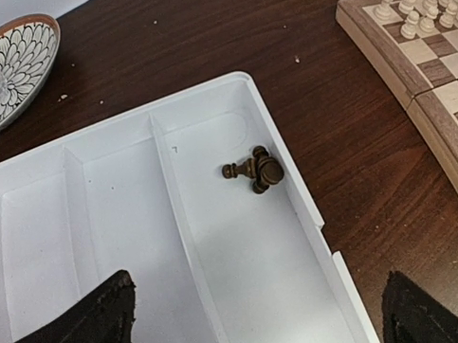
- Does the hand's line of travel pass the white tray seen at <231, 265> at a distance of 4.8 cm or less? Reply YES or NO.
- NO.
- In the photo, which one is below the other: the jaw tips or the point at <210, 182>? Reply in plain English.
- In the photo, the jaw tips are below the point at <210, 182>.
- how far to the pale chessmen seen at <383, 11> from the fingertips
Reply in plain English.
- Measured at the fingertips, my distance to the pale chessmen seen at <383, 11> is 29.6 cm.
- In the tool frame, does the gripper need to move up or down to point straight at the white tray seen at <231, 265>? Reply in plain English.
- To aim directly at the white tray seen at <231, 265>, the end effector must shift, in its own frame, down.
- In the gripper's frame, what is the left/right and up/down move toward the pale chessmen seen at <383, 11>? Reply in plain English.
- The in-plane displacement from the gripper axis to the pale chessmen seen at <383, 11> amounts to 12.7 cm to the right and 7.4 cm up.
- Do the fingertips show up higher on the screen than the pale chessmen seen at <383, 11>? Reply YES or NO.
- NO.
